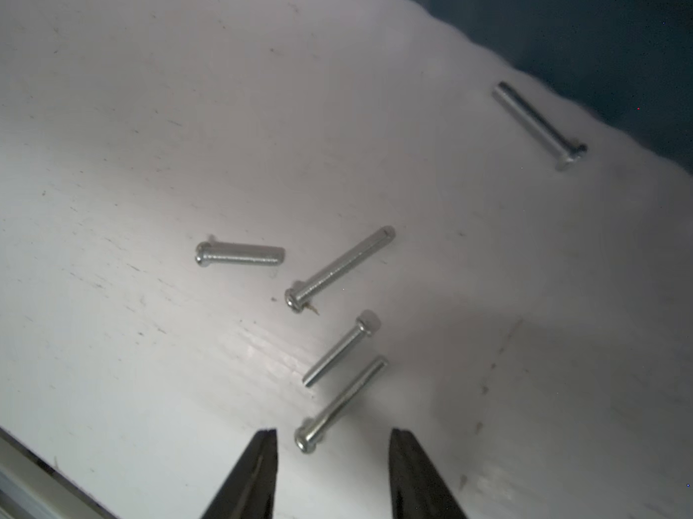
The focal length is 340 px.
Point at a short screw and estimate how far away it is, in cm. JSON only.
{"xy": [365, 326], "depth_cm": 12.1}
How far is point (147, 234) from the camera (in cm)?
14.4
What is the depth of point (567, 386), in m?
0.11
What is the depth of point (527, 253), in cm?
11.1
